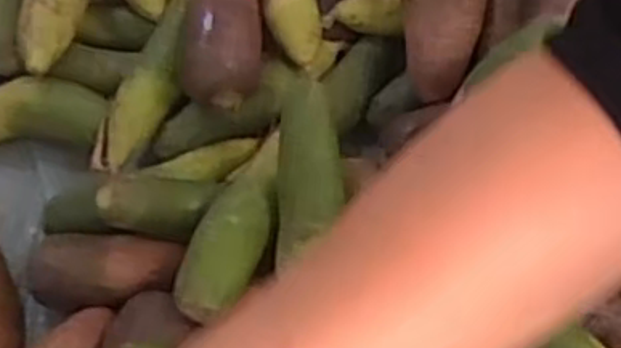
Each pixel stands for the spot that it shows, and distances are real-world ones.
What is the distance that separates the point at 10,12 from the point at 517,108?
87.5 cm

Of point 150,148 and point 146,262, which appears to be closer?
point 146,262

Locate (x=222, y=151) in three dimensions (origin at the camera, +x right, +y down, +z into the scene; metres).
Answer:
(-0.081, -0.021, 0.886)

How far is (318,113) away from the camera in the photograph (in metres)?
0.752

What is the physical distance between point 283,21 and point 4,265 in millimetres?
337

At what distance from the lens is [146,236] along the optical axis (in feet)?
2.704

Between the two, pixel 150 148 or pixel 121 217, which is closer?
pixel 121 217

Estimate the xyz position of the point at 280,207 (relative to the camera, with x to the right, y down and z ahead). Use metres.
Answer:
(-0.024, 0.027, 0.762)

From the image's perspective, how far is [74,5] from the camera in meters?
0.960

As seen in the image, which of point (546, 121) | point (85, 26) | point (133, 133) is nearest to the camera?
point (546, 121)

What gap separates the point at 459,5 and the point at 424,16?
0.038 m

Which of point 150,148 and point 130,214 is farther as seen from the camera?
point 150,148

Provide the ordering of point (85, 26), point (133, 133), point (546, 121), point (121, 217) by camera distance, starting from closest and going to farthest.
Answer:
point (546, 121), point (121, 217), point (133, 133), point (85, 26)

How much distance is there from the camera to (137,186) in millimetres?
798

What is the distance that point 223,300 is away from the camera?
749 mm

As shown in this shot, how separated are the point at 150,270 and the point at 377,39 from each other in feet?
1.079

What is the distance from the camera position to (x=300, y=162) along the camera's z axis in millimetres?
755

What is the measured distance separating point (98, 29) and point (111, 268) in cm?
32.8

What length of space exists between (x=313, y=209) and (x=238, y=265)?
74 millimetres

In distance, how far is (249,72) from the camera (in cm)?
87.0

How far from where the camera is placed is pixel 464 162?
0.267m

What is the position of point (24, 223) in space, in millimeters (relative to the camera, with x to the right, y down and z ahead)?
(-269, 47, 918)

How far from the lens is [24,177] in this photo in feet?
3.155
